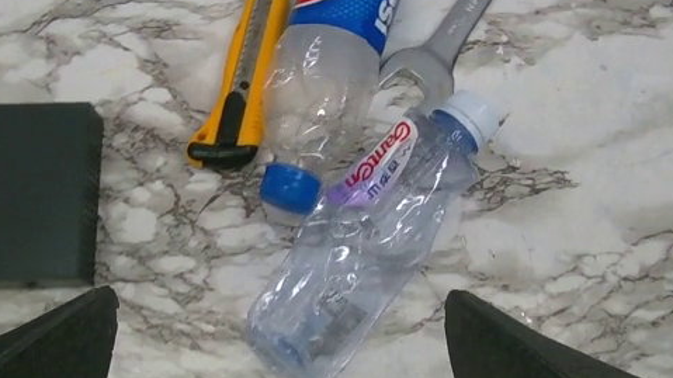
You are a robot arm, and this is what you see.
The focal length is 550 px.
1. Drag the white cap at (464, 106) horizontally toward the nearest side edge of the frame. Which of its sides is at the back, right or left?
left
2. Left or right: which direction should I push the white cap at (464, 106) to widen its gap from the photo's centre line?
right
